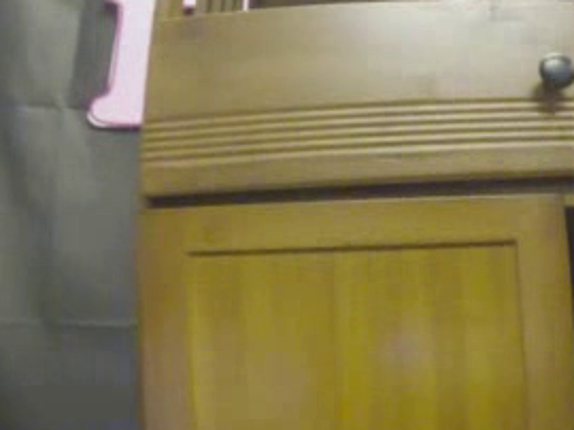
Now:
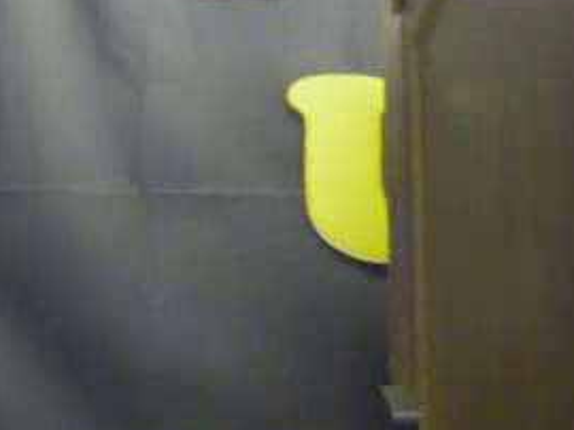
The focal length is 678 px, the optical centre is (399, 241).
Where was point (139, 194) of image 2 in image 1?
[45, 320]
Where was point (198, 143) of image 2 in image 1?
[101, 277]
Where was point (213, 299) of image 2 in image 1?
[112, 417]
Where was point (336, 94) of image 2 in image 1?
hidden
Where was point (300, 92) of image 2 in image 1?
hidden
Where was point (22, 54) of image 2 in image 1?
out of view
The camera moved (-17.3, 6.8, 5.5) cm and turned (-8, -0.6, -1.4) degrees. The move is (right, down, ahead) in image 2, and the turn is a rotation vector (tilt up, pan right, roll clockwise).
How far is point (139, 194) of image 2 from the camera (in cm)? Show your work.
Match in image 1: (45, 320)
Lens distortion: too large to triangulate
Depth ≈ 90.1 cm
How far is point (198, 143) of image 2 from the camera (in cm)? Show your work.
Match in image 1: (101, 277)
Lens distortion: too large to triangulate
Depth ≈ 94.4 cm
